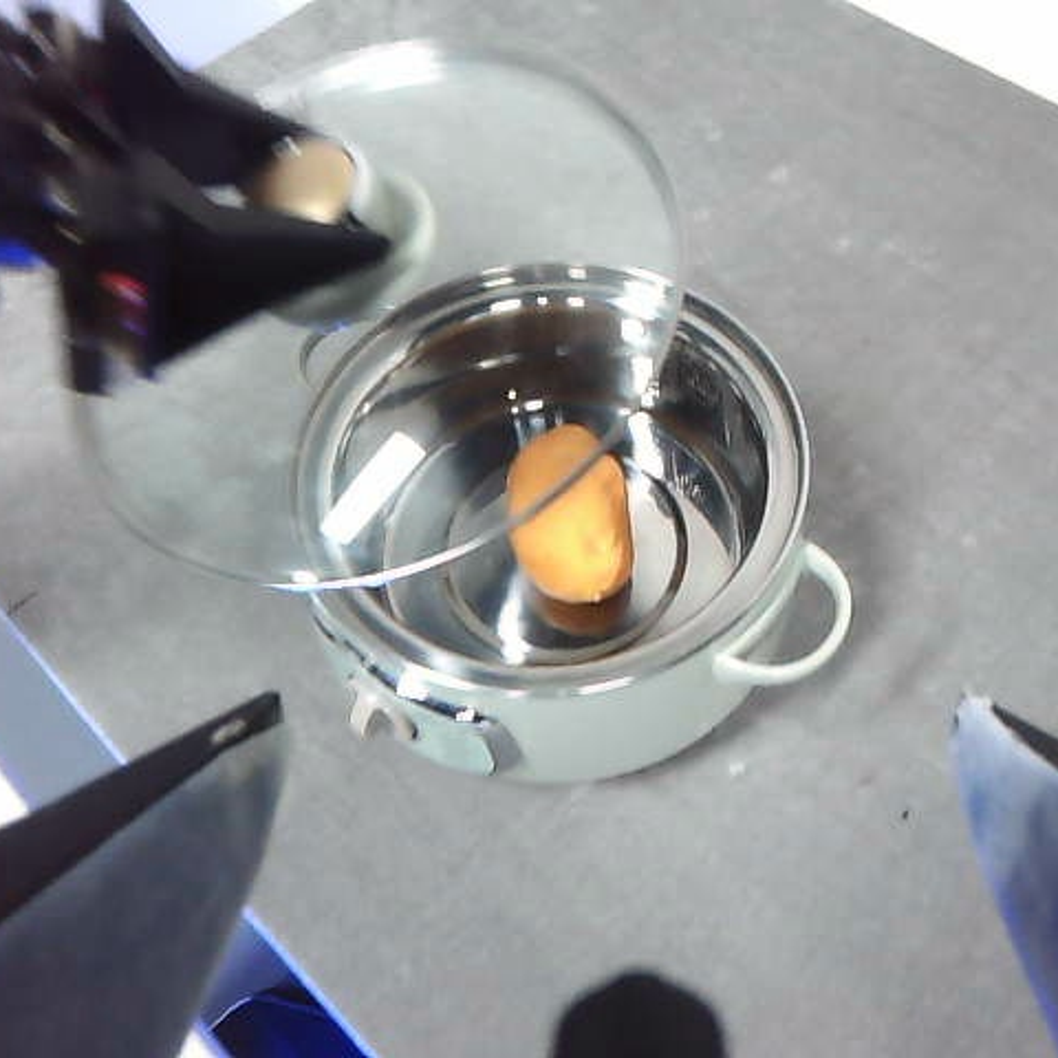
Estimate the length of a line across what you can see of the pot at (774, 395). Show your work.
Physical size: about 26.0 cm
Edge pixels: (490, 271), (628, 772)
Size in the image = sqrt((628 - 490)^2 + (772 - 271)^2) = 520 px
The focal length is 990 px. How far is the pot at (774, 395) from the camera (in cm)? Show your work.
Distance from the camera = focal length * physical size / size in the image = 990 * 26.0 / 520 = 49.5 cm
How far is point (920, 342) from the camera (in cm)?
65.4
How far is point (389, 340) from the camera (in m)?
0.497
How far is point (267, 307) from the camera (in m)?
0.344
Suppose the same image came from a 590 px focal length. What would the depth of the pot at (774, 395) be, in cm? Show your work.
Distance from the camera = focal length * physical size / size in the image = 590 * 26.0 / 520 = 29.5 cm
